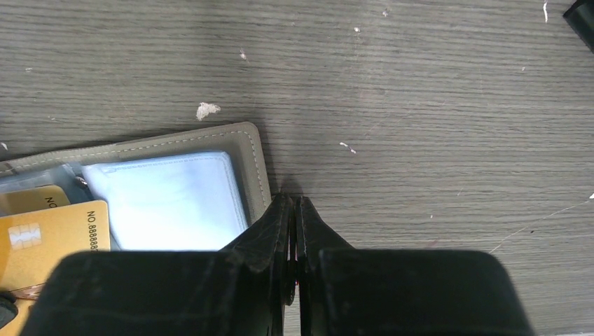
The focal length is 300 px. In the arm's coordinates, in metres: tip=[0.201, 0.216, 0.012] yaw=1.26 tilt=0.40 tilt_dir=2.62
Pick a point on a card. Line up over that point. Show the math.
Card: pixel (44, 197)
Going straight down, the gripper lands at: (291, 198)
Gap right in the picture ≈ -0.102 m
Gap up in the picture ≈ 0.018 m
Picture right, in the arm's axes = (cos(yaw), sin(yaw)) = (cos(1.26), sin(1.26)) = (0.306, 0.952)
Picture up, in the arm's axes = (-sin(yaw), cos(yaw)) = (-0.952, 0.306)
Move = gap right × picture right + gap up × picture up = -0.102 × (0.306, 0.952) + 0.018 × (-0.952, 0.306) = (-0.048, -0.092) m
Target = tip + move = (0.201, 0.216) + (-0.048, -0.092) = (0.153, 0.124) m
Distance to move = √((-0.048)² + (-0.092)²) = 0.104 m
Lined up before moving (within 0.02 m)? 0.104 ≥ 0.02, so no
